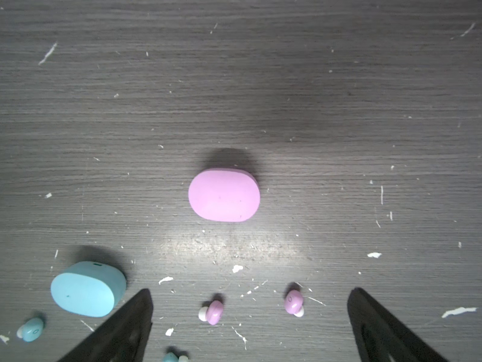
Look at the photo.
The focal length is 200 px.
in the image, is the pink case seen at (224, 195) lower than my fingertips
No.
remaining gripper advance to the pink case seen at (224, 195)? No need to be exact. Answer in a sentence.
Depth-wise, along the approach, the pink case seen at (224, 195) lies in front of the fingers by 0.08 metres.
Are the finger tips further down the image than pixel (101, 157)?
Yes.
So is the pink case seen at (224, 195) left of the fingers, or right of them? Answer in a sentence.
To grasp the pink case seen at (224, 195), the jaws have to slide left.
